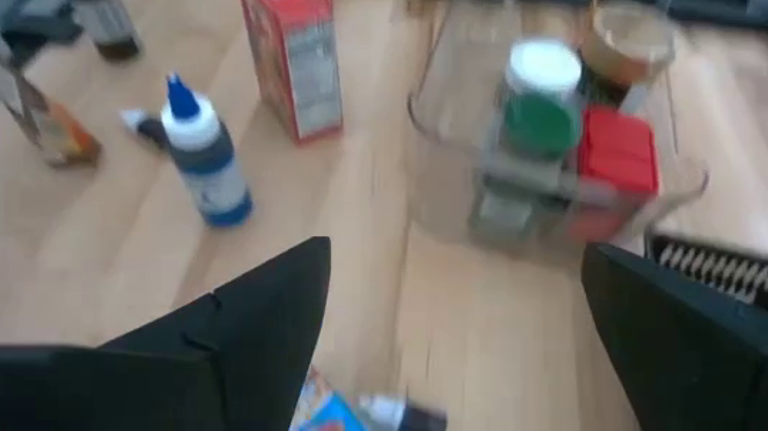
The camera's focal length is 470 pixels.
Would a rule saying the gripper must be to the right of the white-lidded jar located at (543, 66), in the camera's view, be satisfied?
No
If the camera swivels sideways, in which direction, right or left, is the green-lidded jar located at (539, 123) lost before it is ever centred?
Left
